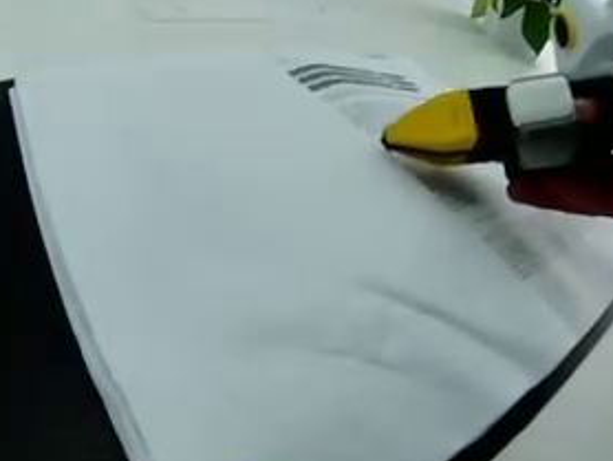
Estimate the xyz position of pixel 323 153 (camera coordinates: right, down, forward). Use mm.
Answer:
(9, -42, 252)

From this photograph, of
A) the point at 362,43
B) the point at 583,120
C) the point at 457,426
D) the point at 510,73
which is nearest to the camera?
the point at 457,426

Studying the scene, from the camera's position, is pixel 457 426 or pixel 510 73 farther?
pixel 510 73

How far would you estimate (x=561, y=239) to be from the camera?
0.834 feet

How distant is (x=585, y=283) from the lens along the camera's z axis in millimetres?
227

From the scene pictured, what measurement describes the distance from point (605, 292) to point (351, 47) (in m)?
0.34

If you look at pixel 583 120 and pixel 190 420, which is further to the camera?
pixel 583 120

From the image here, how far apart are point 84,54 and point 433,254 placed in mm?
281

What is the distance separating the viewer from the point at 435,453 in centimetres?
13.7

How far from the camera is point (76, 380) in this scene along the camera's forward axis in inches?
4.95

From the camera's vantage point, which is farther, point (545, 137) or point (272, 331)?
point (545, 137)

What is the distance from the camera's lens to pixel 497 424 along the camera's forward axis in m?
0.16

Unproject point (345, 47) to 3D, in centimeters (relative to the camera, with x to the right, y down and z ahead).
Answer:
(4.2, -18.9, 45.3)

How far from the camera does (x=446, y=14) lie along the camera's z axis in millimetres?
900

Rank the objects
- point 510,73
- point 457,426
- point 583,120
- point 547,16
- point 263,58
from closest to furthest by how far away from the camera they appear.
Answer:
point 457,426, point 583,120, point 263,58, point 510,73, point 547,16

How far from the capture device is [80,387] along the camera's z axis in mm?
125

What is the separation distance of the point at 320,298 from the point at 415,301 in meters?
0.04

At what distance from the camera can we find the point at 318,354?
155 millimetres

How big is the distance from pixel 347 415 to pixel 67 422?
0.286 feet

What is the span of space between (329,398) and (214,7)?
0.45 m

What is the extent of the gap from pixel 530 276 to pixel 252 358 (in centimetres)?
15.1

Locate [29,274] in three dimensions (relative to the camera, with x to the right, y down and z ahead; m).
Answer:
(-0.102, 0.015, 0.149)

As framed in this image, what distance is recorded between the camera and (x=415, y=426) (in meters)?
0.14
